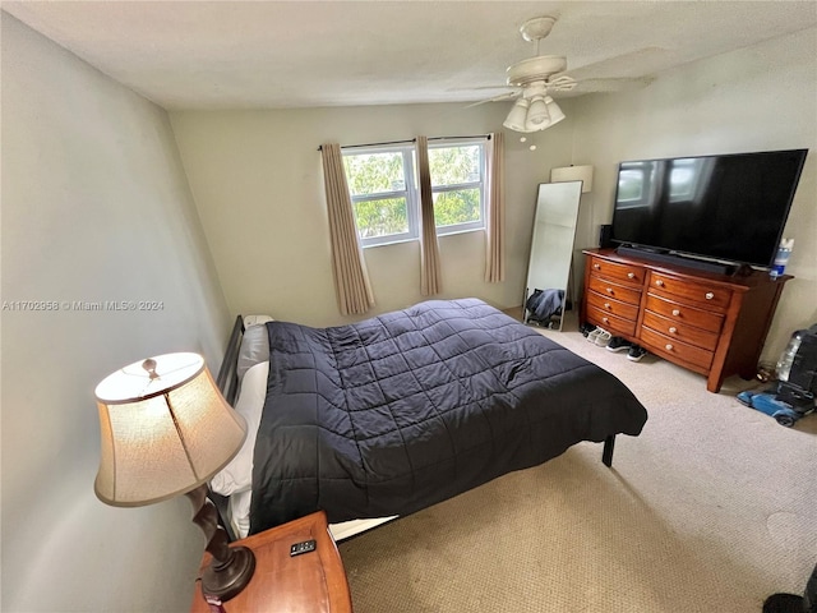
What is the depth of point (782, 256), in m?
2.191
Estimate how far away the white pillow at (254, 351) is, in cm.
206.2
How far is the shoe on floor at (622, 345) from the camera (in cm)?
303.9
